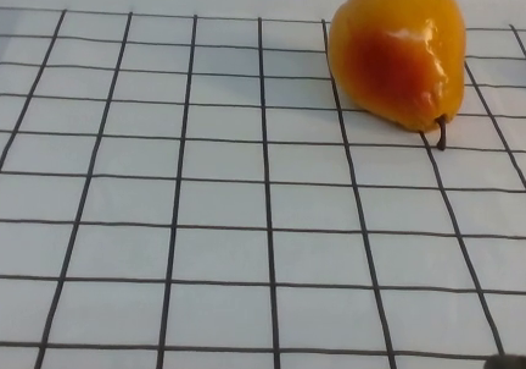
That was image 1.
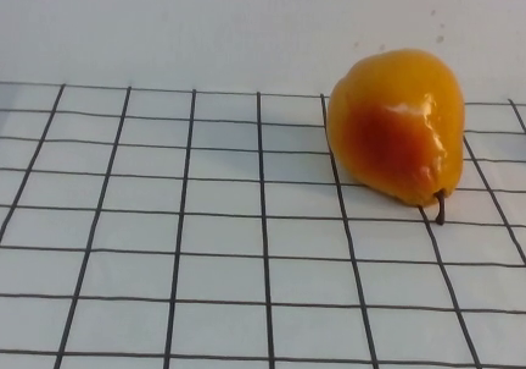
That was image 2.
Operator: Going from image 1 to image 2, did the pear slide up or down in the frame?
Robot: Down
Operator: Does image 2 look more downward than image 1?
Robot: No
